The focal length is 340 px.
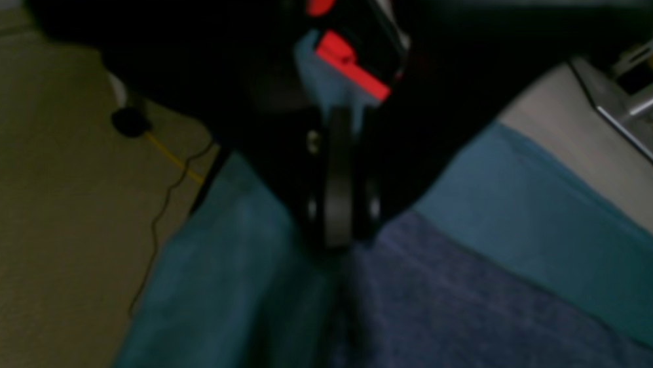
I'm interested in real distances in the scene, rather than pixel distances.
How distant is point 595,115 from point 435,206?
568 mm

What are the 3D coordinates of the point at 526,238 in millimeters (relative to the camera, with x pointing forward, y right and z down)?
(212, 127, 35)

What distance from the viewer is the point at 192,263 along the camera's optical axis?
0.103 m

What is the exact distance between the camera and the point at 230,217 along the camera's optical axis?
0.114 m

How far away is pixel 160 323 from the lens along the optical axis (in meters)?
0.093

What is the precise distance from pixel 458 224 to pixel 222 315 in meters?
0.136

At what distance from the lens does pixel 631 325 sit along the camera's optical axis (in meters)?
0.214

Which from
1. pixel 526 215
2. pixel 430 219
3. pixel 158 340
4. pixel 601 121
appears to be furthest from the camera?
pixel 601 121

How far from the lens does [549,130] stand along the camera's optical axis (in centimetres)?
36.7

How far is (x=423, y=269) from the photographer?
14.7 centimetres

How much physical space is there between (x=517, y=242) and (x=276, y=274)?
164 millimetres

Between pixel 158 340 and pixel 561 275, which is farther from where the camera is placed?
pixel 561 275

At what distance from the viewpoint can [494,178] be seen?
233mm

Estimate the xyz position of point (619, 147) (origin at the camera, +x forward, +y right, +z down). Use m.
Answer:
(0.520, 0.452, -0.056)

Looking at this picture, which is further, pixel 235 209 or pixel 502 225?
pixel 502 225

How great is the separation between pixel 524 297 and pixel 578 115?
44.6 cm

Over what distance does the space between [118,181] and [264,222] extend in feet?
3.128

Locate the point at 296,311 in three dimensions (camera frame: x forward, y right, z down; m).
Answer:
(0.106, -0.010, 0.040)

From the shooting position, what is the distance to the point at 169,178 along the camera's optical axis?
3.274 ft

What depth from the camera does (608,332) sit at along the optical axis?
19.4 centimetres

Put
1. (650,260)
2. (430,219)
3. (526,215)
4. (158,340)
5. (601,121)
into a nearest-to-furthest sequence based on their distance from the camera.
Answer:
(158,340), (430,219), (526,215), (650,260), (601,121)

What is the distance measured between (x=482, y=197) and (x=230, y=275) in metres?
0.170

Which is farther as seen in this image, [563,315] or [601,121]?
[601,121]
